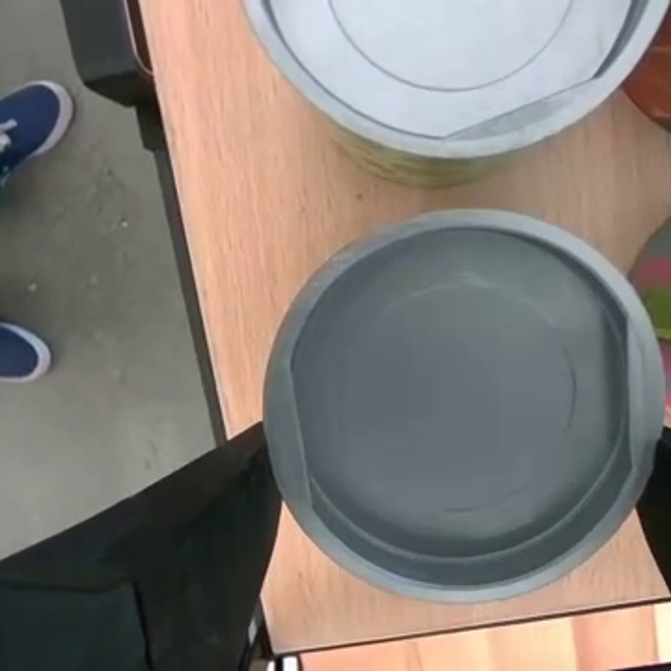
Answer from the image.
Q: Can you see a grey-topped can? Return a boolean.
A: true
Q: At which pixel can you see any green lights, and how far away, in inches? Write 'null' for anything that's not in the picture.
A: null
